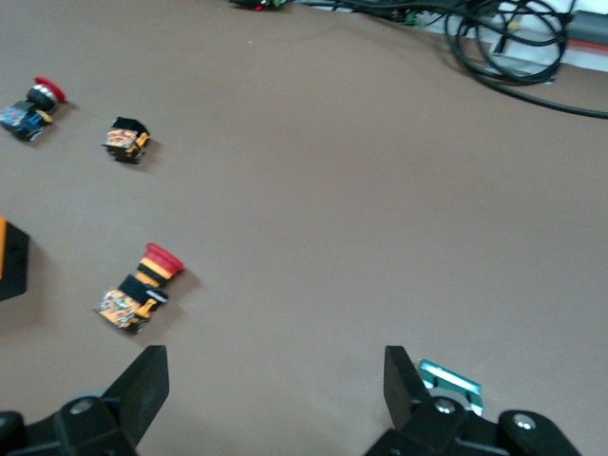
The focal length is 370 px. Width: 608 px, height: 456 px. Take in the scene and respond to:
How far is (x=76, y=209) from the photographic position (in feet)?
1.305

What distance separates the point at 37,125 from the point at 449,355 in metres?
0.532

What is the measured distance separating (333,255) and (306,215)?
0.052 m

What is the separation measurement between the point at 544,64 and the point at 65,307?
0.585 metres

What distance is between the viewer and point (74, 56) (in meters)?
0.538

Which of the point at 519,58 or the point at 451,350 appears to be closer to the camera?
the point at 451,350

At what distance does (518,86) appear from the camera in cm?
42.3

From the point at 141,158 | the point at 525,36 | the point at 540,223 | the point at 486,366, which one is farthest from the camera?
the point at 525,36

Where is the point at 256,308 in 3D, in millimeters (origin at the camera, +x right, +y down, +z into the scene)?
(-45, 67, 325)

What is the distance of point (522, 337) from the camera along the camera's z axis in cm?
29.2

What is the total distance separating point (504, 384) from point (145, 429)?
25.9cm

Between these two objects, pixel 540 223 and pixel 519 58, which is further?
pixel 519 58

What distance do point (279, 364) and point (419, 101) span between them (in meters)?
0.329

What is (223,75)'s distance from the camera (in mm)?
485

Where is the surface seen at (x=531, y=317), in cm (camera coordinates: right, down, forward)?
(18.4, 7.0, 29.9)

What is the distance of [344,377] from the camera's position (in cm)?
29.1

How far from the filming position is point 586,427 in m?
0.259

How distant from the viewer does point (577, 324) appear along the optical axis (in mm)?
293

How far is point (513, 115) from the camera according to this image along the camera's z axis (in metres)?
0.405

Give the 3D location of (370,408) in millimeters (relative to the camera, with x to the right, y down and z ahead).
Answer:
(49, 134, 278)

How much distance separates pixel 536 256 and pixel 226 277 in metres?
0.279

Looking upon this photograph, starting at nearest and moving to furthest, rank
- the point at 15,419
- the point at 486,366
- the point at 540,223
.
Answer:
the point at 15,419
the point at 486,366
the point at 540,223

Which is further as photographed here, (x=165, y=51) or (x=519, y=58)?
(x=165, y=51)
